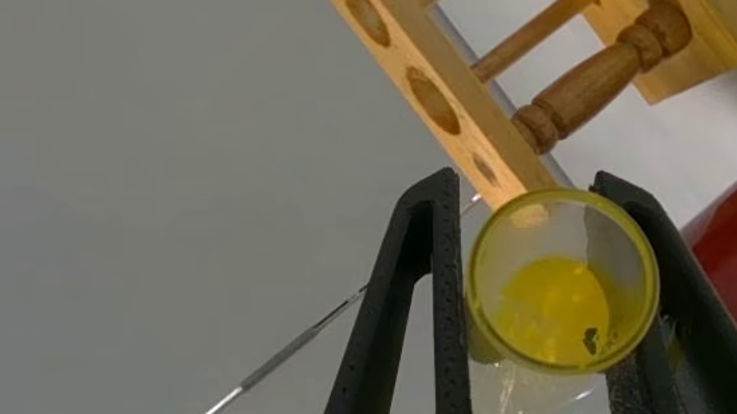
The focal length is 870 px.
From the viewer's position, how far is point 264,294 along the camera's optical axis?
0.430 meters

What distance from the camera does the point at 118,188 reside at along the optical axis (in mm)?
425

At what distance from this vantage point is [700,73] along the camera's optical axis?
25.1 cm

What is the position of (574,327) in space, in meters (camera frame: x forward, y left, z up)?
(0.105, -0.026, -0.015)

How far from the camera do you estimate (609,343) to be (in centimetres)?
10.2

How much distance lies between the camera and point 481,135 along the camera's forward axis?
221 mm

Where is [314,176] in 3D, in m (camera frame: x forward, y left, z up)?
(0.435, 0.025, 0.015)

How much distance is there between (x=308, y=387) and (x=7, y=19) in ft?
0.736

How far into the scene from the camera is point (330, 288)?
43.4 cm

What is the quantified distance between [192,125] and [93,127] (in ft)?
0.149

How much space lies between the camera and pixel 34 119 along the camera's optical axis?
0.422 m

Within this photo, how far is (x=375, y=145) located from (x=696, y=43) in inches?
8.46

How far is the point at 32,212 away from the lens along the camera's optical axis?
0.420 metres

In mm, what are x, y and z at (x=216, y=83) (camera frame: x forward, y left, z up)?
(432, 72, 59)

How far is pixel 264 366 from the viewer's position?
42.8cm
